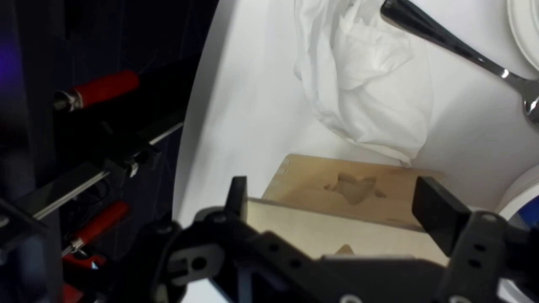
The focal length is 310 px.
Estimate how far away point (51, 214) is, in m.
0.232
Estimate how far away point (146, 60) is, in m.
1.250
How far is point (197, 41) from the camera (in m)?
1.153
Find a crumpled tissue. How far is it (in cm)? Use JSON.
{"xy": [374, 84], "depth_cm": 22.9}
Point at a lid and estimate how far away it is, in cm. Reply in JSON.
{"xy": [330, 184], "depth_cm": 25.3}
